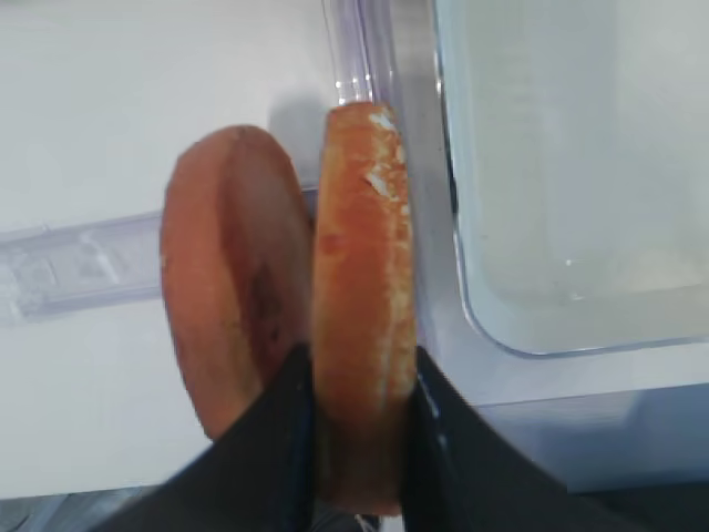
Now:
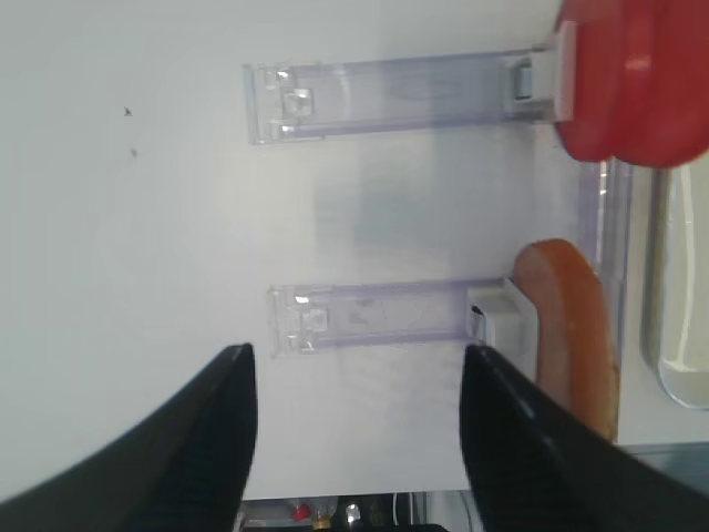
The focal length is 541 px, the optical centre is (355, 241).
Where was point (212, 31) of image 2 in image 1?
out of view
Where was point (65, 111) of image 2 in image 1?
out of view
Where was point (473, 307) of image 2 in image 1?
hidden
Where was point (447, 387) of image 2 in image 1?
hidden
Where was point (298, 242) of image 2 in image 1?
out of view
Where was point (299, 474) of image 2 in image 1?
[73, 463]
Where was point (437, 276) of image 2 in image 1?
hidden
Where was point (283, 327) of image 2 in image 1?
[2, 288]
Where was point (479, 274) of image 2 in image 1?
hidden
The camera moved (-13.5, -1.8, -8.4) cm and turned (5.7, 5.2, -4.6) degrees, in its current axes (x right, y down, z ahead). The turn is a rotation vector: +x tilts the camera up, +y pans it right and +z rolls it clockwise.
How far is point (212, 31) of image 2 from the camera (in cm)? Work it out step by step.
Match in image 1: out of view, so can't triangulate
Depth by eye ~ 27.0 cm
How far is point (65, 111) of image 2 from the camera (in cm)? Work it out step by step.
Match in image 1: out of view, so can't triangulate
Depth by eye ~ 28.0 cm
